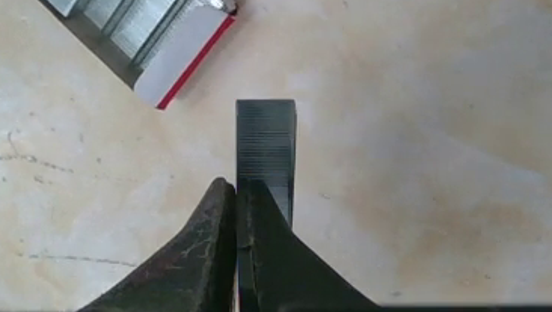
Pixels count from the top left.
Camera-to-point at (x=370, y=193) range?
The image puts the point at (x=370, y=193) at a depth of 19.0 centimetres.
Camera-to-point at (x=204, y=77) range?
The image puts the point at (x=204, y=77) at a depth of 19.3 centimetres.
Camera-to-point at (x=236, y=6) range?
The image puts the point at (x=236, y=6) at a depth of 18.0 centimetres.
